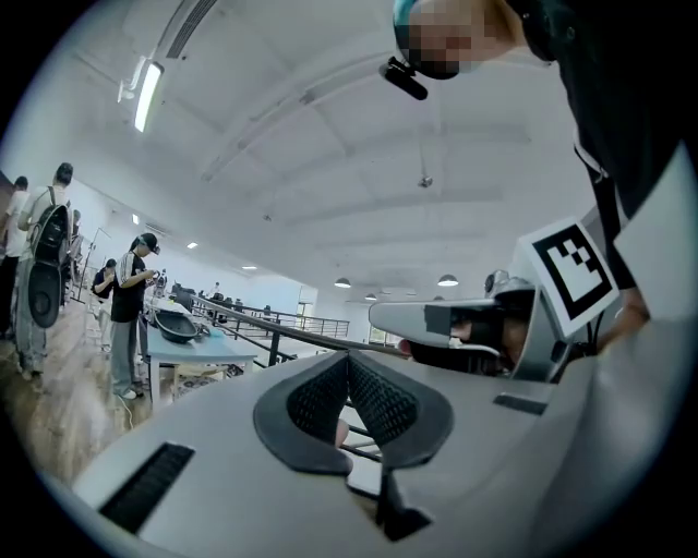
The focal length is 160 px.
Say how far the point at (284,273) is from the point at (209,187).
Options: 288 cm | 155 cm
288 cm
Estimate how far from the lens the point at (284,273) is.
Options: 967 cm | 1396 cm | 670 cm | 464 cm
464 cm
does the camera sit more than 1000 cm from the point at (363,336)
Options: No | Yes
No
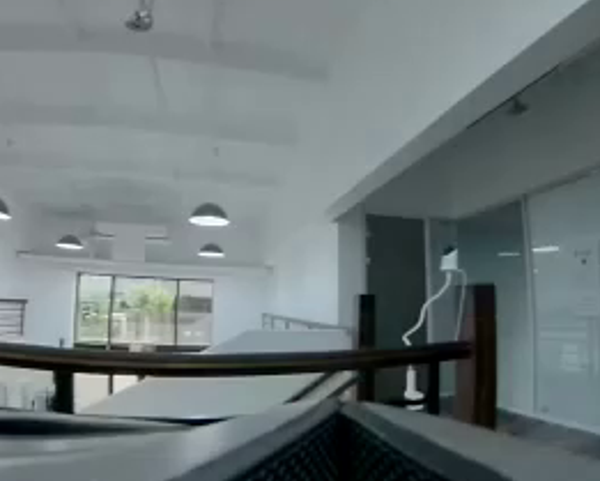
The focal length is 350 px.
Say how far the point at (148,86) is from the point at (506,371).
Options: 525 cm | 1110 cm | 2346 cm
525 cm
Estimate how far from the lens the point at (329,252) is.
Options: 420 cm | 196 cm | 901 cm
420 cm
does the camera sit more than 900 cm from the point at (371,291)
Options: No | Yes
No
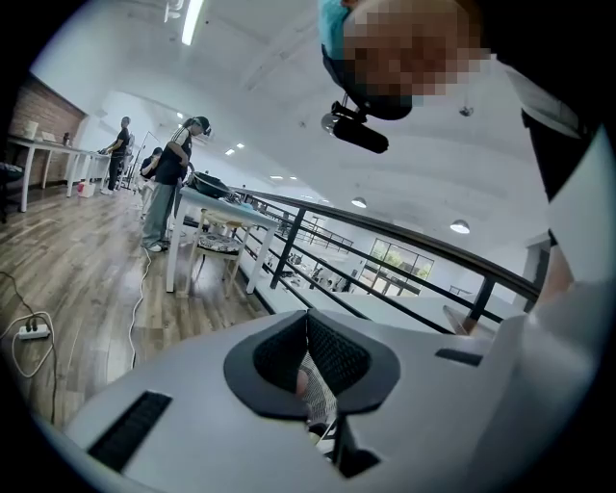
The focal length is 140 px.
Say how far the point at (329,161) is from the point at (207,181).
Options: 214 cm | 432 cm
432 cm
Estimate how far from the lens the point at (376,125) is.
Options: 476 cm | 881 cm | 257 cm
257 cm
does the camera sit more than 53 cm from the point at (207,181)
Options: No | Yes
Yes
